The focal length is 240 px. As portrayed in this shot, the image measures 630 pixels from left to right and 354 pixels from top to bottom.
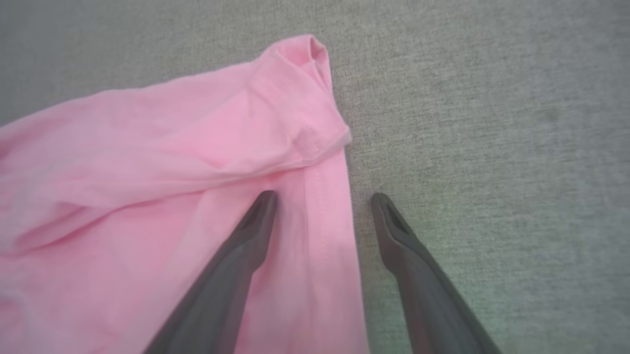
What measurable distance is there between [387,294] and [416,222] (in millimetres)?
29

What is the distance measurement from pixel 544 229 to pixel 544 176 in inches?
0.75

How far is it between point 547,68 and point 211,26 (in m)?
0.163

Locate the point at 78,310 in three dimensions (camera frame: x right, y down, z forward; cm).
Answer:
(-11.8, 6.7, 11.5)

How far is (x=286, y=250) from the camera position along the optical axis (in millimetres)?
98

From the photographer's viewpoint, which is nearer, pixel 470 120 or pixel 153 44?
pixel 470 120

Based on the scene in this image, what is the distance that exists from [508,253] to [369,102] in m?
0.077

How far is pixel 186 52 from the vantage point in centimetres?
13.6

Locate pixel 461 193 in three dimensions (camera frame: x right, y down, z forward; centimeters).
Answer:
(5.5, 0.7, 9.0)

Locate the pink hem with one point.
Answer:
[324,221]

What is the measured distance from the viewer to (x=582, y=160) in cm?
8.3

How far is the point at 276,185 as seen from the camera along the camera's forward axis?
10.4 centimetres

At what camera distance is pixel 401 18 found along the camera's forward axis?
0.110 metres

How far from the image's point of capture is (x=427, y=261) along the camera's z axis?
0.230ft

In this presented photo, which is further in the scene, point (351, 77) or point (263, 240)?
point (351, 77)

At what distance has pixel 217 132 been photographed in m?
0.112

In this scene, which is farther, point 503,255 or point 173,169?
point 173,169

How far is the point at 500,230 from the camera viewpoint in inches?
3.35
